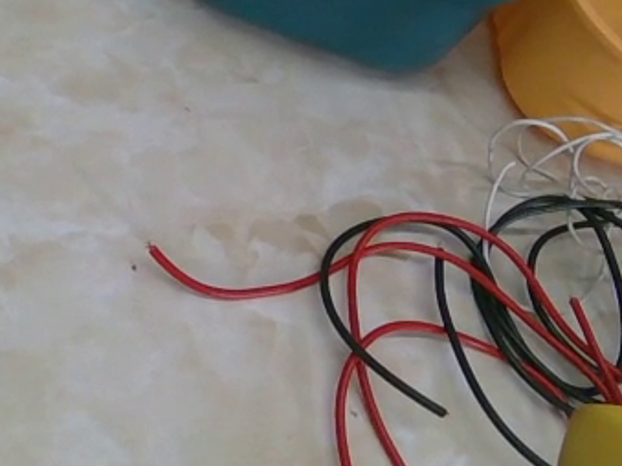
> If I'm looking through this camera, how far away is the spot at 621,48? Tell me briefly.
Relative to the camera, the spot at 621,48 sits at a depth of 0.298 m.
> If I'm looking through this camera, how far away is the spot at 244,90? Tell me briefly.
Relative to the camera, the spot at 244,90 sits at a depth of 0.297 m.
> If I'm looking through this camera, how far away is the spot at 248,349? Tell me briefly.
Relative to the camera, the spot at 248,349 sits at a depth of 0.245 m.
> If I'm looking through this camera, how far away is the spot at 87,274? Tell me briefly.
Relative to the camera, the spot at 87,274 sits at a depth of 0.232 m.
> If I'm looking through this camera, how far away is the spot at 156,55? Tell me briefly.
Relative to the camera, the spot at 156,55 sits at a depth of 0.287 m.
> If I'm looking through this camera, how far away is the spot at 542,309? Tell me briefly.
Relative to the camera, the spot at 542,309 sits at a depth of 0.299 m.
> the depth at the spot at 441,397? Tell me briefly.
The spot at 441,397 lies at roughly 0.268 m from the camera.
